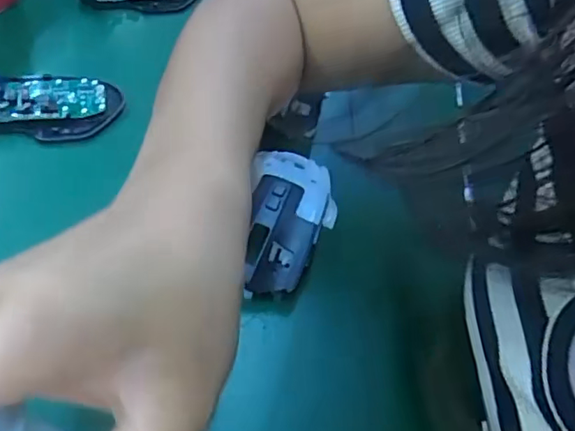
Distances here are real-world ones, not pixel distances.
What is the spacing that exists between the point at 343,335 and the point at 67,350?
0.23 meters

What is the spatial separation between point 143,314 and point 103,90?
0.972ft

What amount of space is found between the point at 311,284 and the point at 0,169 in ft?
0.73

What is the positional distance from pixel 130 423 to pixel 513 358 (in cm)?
15.7

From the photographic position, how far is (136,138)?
37.8 cm

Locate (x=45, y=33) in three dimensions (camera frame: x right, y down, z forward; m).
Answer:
(-0.220, -0.166, 0.460)

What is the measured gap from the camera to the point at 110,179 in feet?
1.27

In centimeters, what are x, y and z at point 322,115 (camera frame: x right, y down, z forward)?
(2.2, -7.2, 40.1)

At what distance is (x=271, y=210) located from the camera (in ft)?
1.01

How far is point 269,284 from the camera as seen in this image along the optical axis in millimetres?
303

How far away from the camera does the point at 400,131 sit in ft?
1.36

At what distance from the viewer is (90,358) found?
0.421ft

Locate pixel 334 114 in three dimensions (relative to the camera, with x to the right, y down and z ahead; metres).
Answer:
(0.030, -0.073, 0.403)

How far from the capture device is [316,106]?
0.40 metres

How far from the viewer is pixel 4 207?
362mm

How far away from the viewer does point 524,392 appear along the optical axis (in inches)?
8.98

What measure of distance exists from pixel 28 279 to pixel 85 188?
0.27 metres
